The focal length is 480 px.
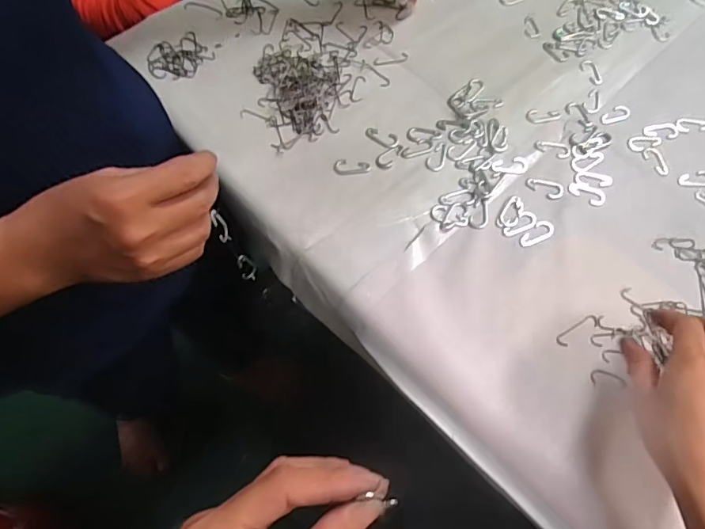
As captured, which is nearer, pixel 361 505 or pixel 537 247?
pixel 361 505

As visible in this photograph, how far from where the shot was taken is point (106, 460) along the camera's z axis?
3.627 feet

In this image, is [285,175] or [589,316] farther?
[285,175]

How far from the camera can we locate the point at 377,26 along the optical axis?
59.1cm

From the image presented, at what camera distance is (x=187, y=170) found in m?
0.309

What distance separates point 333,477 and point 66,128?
0.387 meters

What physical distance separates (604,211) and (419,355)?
0.778ft

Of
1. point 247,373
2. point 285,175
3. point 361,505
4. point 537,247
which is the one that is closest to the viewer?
point 361,505

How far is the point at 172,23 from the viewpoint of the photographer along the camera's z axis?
616 mm

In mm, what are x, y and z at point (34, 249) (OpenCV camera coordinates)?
(-188, -9, 302)

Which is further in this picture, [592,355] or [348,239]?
[348,239]

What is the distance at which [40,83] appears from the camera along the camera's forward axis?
0.410m

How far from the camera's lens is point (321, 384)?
1.206 meters

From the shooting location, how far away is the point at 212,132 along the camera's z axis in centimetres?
52.8

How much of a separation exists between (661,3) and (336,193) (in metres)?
0.503

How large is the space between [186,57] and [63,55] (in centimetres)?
19.3

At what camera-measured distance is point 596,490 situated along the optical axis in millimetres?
348

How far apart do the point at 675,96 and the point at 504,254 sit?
0.295 metres

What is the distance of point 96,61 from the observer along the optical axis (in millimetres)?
434

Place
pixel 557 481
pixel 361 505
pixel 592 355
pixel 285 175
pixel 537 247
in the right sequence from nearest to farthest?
1. pixel 361 505
2. pixel 557 481
3. pixel 592 355
4. pixel 537 247
5. pixel 285 175

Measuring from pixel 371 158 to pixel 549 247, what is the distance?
20.1cm

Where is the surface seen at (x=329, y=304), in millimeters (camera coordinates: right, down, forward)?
(-20, 37, 447)

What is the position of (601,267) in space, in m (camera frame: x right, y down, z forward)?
(0.233, 0.003, 0.429)
